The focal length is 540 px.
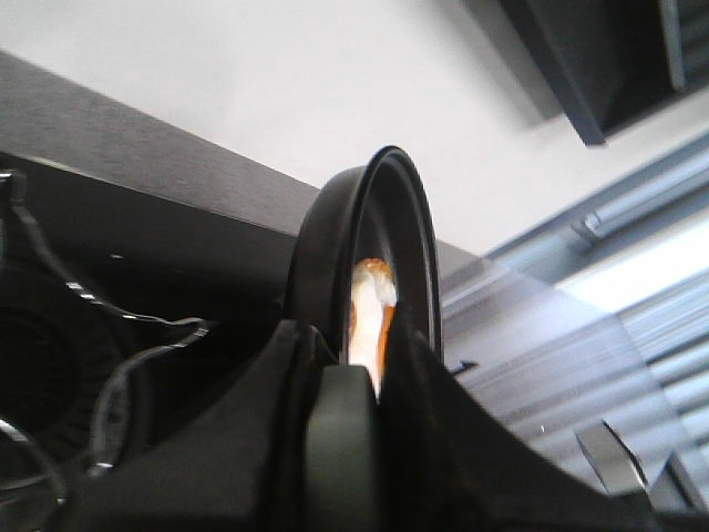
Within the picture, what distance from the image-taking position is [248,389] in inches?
3.45

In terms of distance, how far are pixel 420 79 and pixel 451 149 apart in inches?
7.21

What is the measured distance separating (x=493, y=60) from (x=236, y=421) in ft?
2.045

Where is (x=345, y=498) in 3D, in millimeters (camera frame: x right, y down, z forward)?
(-2, 40, 85)

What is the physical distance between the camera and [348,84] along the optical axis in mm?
580

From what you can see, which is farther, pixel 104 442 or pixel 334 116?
pixel 334 116

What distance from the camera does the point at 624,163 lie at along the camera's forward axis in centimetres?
102.6

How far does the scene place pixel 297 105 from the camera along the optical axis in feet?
1.914

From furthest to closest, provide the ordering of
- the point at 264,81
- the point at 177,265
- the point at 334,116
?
the point at 334,116, the point at 264,81, the point at 177,265

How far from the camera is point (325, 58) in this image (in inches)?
20.99

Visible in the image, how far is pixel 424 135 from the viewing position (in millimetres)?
725

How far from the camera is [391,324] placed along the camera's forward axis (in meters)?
0.128

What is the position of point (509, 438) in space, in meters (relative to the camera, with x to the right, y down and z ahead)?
(0.022, 0.028, 0.077)

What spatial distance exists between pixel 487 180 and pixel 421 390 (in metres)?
0.855

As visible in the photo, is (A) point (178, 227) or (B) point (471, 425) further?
(A) point (178, 227)

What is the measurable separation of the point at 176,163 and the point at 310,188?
0.783 ft

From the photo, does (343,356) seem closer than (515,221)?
Yes

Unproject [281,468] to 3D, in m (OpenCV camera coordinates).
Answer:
(-0.010, 0.031, 0.074)

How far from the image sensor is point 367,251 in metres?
0.258

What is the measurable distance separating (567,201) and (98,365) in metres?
0.985

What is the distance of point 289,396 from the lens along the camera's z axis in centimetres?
9.1

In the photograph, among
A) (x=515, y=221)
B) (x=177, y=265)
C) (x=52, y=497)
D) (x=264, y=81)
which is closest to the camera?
(x=52, y=497)
